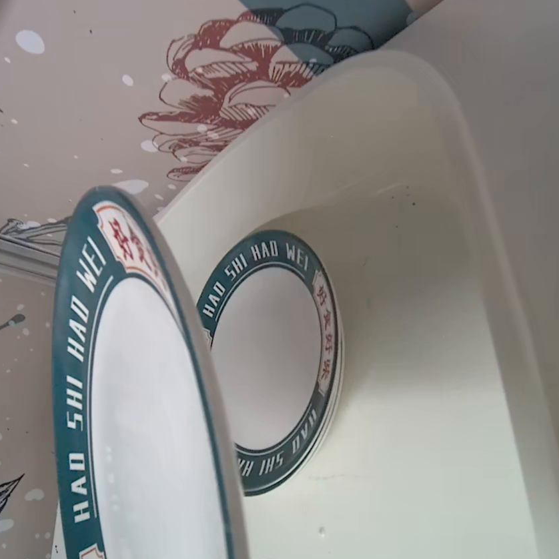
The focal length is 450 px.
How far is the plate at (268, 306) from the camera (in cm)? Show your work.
Actual span ≈ 17.1 cm
Edge pixels: (249, 236), (305, 460)
Span in pixels = √((305 − 249)² + (460 − 236)²) = 231 px
Depth = focal length × actual span / span in pixels = 450 × 17.1 / 231 = 33.3 cm
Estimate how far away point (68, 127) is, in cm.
47.8
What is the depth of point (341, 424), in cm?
29.8
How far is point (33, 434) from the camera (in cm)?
71.8
